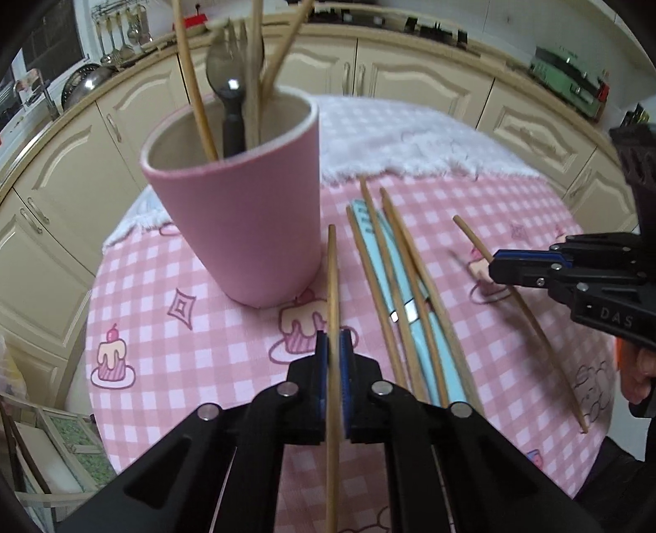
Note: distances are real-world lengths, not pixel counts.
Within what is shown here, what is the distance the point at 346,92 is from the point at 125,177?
37.01 inches

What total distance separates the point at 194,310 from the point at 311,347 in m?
0.086

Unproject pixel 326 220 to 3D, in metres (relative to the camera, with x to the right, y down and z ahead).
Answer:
(-0.001, -0.036, 0.201)

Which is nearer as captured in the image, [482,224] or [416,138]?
[482,224]

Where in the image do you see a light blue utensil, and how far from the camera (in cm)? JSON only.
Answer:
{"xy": [410, 307], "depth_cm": 16.0}

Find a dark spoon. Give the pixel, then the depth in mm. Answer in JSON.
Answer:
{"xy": [230, 99], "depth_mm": 106}

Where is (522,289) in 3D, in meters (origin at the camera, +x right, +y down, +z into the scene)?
(0.165, 0.019, 0.171)

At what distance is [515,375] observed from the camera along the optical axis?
135mm

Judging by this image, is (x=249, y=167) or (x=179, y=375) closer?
(x=249, y=167)

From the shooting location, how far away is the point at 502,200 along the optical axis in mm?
226

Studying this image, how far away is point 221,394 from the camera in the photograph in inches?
5.17

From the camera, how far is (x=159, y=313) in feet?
0.511

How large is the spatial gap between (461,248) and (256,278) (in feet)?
0.524

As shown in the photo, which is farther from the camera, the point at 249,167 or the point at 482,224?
the point at 482,224

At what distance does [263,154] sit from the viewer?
7.5 centimetres

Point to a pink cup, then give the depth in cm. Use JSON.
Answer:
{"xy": [241, 203], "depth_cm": 8.7}

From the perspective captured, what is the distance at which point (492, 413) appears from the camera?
12.3cm

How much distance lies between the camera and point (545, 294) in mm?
169

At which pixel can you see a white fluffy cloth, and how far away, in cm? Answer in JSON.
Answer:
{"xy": [411, 141], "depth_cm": 26.3}

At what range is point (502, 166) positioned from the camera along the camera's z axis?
25.8cm

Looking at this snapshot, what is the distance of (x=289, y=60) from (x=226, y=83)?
32.21 inches
